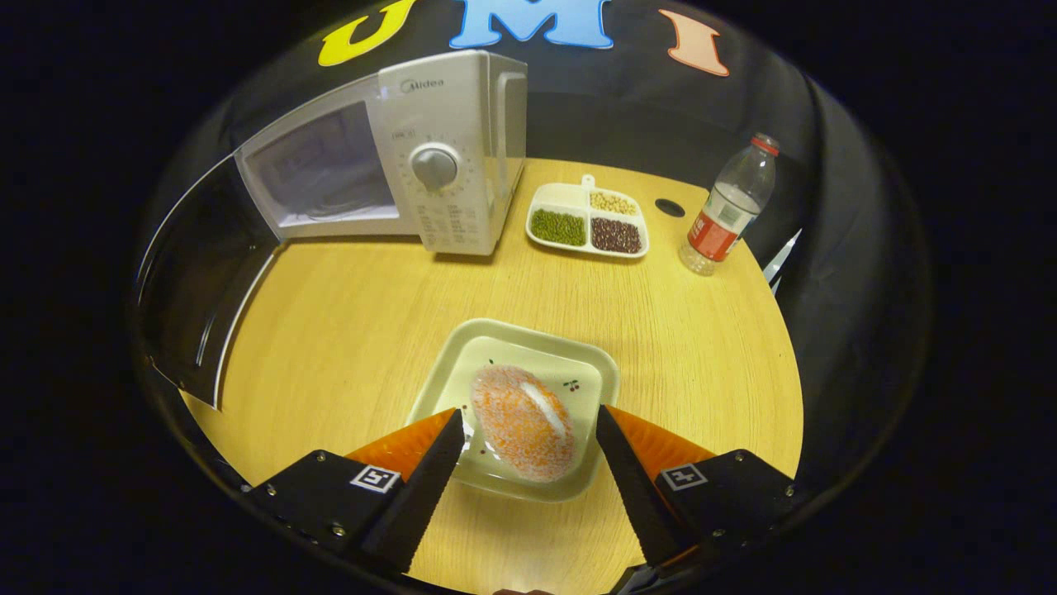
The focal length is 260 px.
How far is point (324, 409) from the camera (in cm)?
18.4
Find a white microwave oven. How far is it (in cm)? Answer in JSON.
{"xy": [391, 158], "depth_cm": 19.1}
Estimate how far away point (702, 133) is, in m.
0.389
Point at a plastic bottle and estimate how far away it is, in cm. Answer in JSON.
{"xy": [739, 203], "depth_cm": 19.3}
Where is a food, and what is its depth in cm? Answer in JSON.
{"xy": [556, 226], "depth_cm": 33.0}
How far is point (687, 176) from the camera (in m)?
0.489
